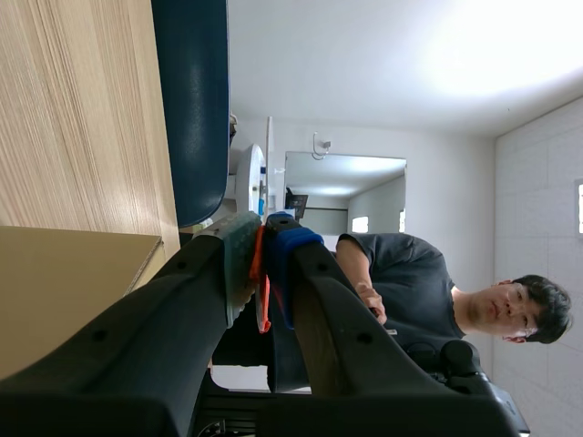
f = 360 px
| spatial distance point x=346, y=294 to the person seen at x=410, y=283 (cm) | 114 |
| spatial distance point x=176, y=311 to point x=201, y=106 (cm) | 52 |
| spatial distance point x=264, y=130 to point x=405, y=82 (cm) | 111 |
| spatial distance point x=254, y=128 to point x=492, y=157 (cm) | 185 |
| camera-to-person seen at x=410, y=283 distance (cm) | 114 |
